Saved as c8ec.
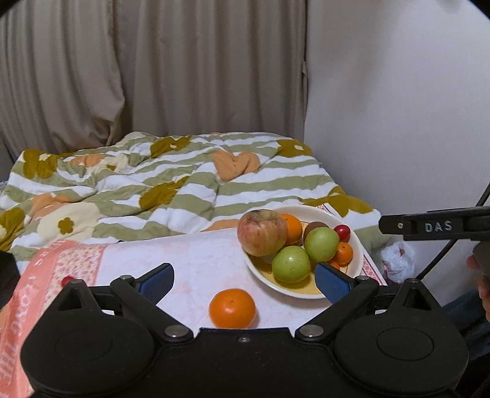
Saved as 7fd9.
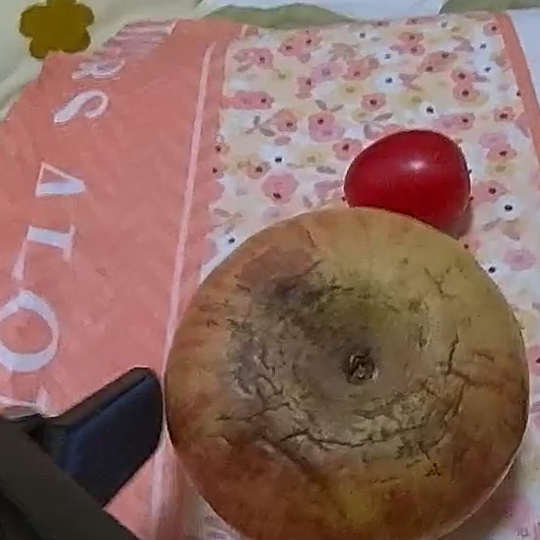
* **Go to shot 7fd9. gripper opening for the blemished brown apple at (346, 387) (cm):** 7
